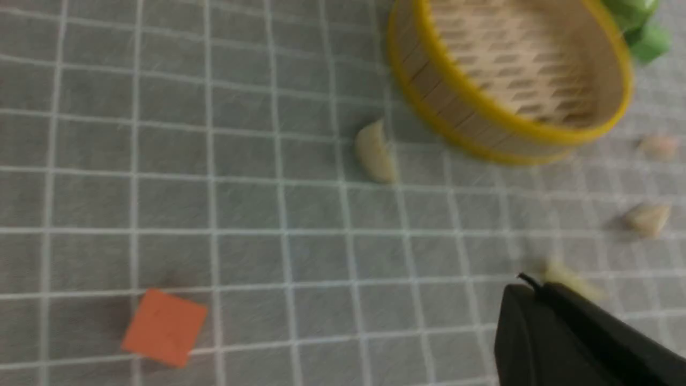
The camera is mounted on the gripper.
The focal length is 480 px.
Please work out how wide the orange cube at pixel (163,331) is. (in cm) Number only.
3.5
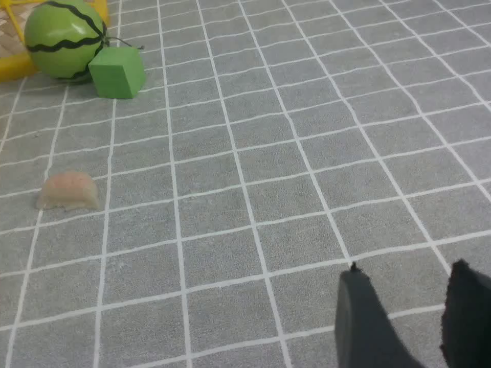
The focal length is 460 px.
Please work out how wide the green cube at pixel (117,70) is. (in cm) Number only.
4.9
